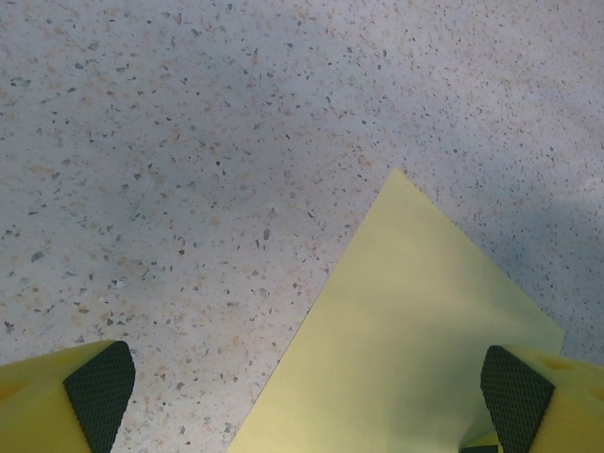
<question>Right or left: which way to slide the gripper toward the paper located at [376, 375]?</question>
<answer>Pretty sure it's right.</answer>
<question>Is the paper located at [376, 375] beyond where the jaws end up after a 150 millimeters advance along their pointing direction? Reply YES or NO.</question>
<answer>NO</answer>
